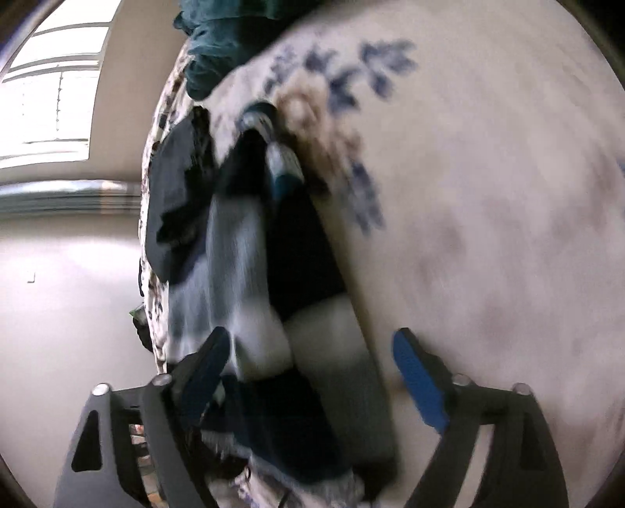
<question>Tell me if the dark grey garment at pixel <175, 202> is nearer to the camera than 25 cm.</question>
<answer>No.</answer>
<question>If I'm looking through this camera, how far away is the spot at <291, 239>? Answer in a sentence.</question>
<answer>The range from the camera to the spot at <291, 239> is 14.8 cm.</answer>
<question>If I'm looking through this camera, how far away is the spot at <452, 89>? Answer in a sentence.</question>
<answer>The spot at <452, 89> is at a depth of 9.5 cm.</answer>
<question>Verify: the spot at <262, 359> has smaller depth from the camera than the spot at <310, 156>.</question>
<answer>Yes.</answer>
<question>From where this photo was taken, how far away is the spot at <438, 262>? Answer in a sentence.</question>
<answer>The distance between the lens and the spot at <438, 262> is 11.4 cm.</answer>
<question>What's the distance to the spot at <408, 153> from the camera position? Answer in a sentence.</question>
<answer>The spot at <408, 153> is at a depth of 12.2 cm.</answer>
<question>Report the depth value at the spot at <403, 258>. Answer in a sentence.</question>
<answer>The range from the camera to the spot at <403, 258> is 12.9 cm.</answer>
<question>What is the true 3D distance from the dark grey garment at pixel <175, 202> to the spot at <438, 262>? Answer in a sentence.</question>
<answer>As the crow flies, the dark grey garment at pixel <175, 202> to the spot at <438, 262> is 38.2 cm.</answer>
